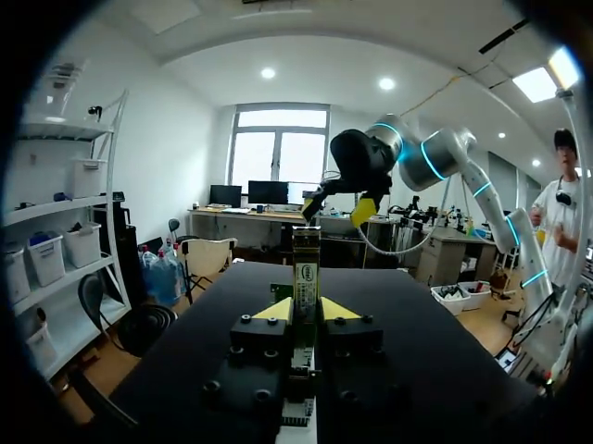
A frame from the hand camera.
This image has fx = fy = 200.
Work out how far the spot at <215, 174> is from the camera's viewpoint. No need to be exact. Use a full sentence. From the lens, the spot at <215, 174> is about 312 centimetres away.
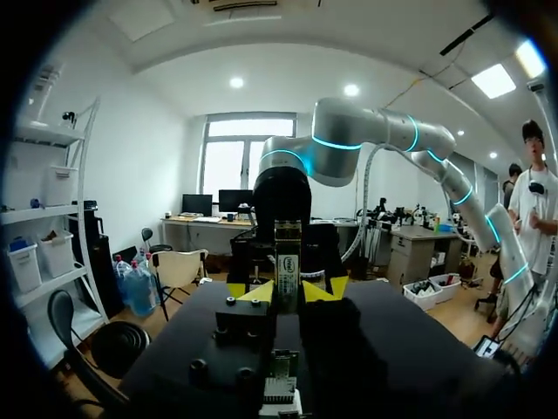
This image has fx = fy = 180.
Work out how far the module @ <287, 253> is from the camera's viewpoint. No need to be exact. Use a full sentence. From the lens, the module @ <287, 253> is about 11 centimetres away.
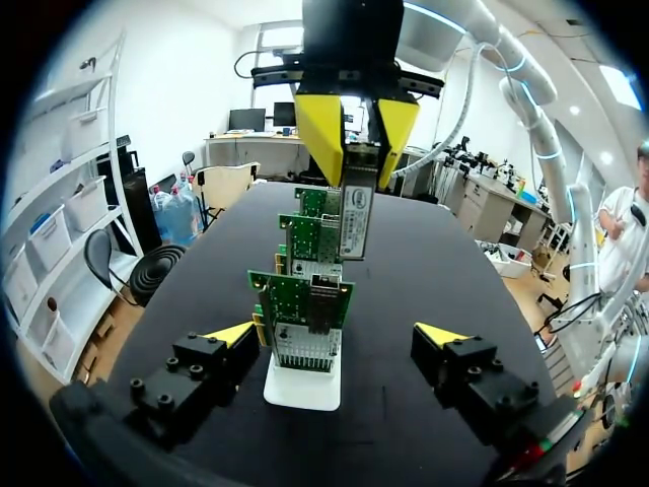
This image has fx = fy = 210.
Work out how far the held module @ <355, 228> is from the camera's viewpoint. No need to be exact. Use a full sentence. From the lens, the held module @ <355, 228> is about 9 centimetres away.
